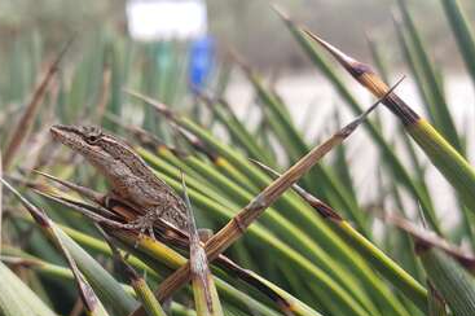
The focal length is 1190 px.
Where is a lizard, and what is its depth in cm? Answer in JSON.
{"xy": [126, 176], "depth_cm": 46.6}
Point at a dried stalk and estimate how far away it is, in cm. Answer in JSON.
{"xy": [246, 211], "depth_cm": 37.4}
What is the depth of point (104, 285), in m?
0.40
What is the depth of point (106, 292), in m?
0.40
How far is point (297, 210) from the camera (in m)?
0.47
